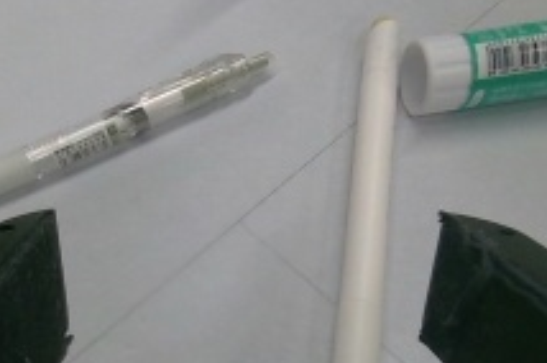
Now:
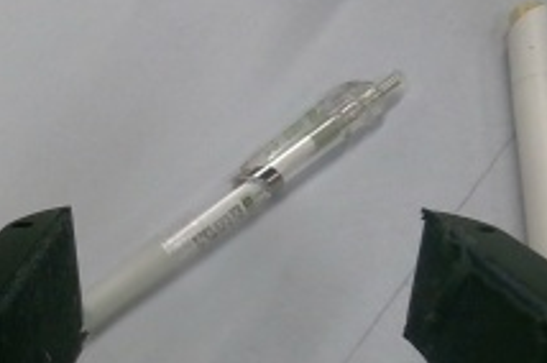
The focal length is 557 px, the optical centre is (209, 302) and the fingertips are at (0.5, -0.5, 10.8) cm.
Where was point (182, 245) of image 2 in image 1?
[43, 158]
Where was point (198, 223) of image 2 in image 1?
[64, 141]
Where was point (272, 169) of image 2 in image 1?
[140, 109]
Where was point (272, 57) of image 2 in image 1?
[169, 30]
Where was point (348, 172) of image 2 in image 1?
[211, 128]
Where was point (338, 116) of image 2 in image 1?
[208, 76]
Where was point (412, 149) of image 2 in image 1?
[270, 118]
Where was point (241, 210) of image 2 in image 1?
[105, 137]
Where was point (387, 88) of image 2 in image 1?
[256, 63]
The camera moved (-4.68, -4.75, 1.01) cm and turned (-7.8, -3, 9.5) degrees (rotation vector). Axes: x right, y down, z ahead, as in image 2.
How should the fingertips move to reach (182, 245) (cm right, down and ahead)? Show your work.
Same point in image 1: (43, 158)
Lens distortion: small
With the camera's turn undone = (43, 158) rotated by (7.8, 3, -9.5) degrees = (40, 105)
Disparity in x = 40 − 182 = -142 px
Pixels from centre = 40 − 209 = -169 px
Depth = (focal length × move right − pixels from centre × move ahead) ÷ disparity = (557 × (-4.68) − (-169) × 1.01) ÷ (-142) = (-2606.76 − (-170.69)) ÷ (-142) = -2436.07 ÷ (-142) = 17.2 cm
Right of the camera = (x − centre x) × depth ÷ focal length = (182 − 209) × 17.2 ÷ 557 = -0.8 cm
Down from the camera = (y − centre y) × depth ÷ focal length = (245 − 302) × 17.2 ÷ 557 = -1.8 cm
From the fingertips = (right, down, depth) − fingertips = (-0.8, -1.8, 17.2) − (0.5, -0.5, 10.8) = (-1.3, -1.3, 6.4) cm
Between the fingers? no
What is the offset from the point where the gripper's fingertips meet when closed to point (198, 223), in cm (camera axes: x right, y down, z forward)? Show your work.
Same point in image 1: (64, 141)
Lens distortion: small
With the camera's turn undone = (64, 141) rotated by (7.8, 3, -9.5) degrees = (57, 83)
Disparity in x = 57 − 198 = -141 px
Pixels from centre = 57 − 209 = -152 px
Depth = (focal length × move right − pixels from centre × move ahead) ÷ disparity = (557 × (-4.68) − (-152) × 1.01) ÷ (-141) = (-2606.76 − (-153.52)) ÷ (-141) = -2453.24 ÷ (-141) = 17.4 cm
Right of the camera = (x − centre x) × depth ÷ focal length = (198 − 209) × 17.4 ÷ 557 = -0.3 cm
Down from the camera = (y − centre y) × depth ÷ focal length = (223 − 302) × 17.4 ÷ 557 = -2.5 cm
From the fingertips = (right, down, depth) − fingertips = (-0.3, -2.5, 17.4) − (0.5, -0.5, 10.8) = (-0.8, -2.0, 6.6) cm
Between the fingers? no
